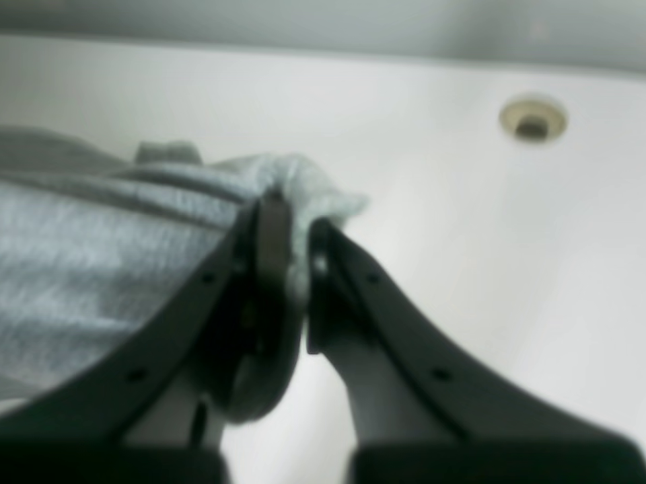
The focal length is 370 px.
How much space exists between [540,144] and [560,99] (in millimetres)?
68

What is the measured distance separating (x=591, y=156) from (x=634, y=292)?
144 millimetres

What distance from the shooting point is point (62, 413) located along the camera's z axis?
1.84 inches

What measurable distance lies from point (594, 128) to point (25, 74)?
0.754 m

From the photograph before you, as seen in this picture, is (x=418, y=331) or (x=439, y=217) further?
(x=439, y=217)

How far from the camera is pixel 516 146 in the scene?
41.5 cm

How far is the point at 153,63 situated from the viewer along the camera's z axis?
50.1 cm

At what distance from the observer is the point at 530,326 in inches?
13.76

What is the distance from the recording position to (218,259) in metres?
0.090

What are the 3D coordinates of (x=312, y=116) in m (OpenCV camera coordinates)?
(-0.014, -0.152, 0.447)

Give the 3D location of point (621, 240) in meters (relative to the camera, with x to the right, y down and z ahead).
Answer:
(0.281, -0.002, 0.371)

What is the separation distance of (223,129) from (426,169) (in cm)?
24.6

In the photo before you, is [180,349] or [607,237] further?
[607,237]

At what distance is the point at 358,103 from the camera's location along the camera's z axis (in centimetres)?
45.1

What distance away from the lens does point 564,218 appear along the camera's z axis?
383mm

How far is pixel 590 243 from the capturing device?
0.372m

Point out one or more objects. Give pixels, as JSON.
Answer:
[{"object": "T-shirt", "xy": [28, 243]}]

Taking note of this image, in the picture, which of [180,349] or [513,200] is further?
[513,200]
